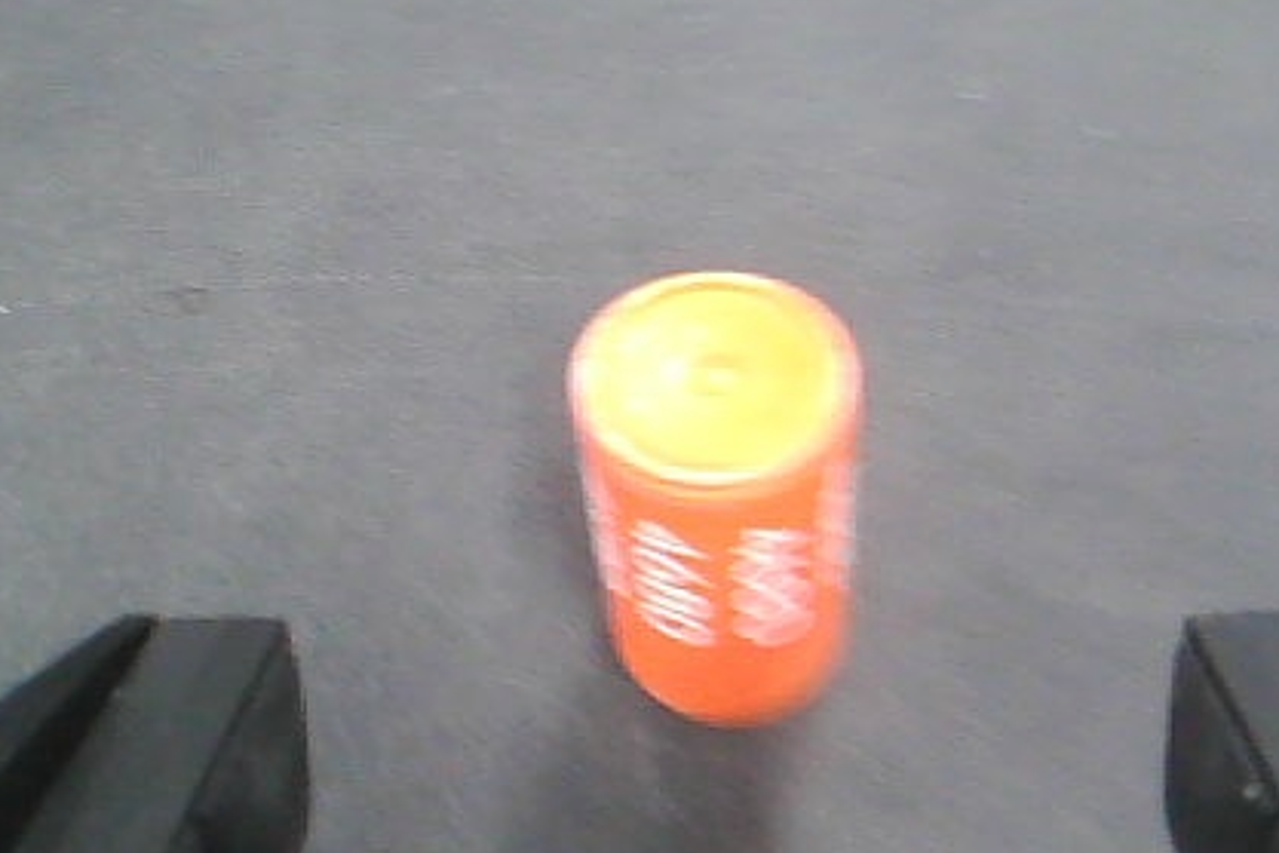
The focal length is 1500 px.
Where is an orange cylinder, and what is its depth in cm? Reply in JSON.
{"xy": [713, 382], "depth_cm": 24.8}
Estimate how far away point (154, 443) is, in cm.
33.8
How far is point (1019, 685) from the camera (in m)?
0.30
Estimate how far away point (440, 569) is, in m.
0.32
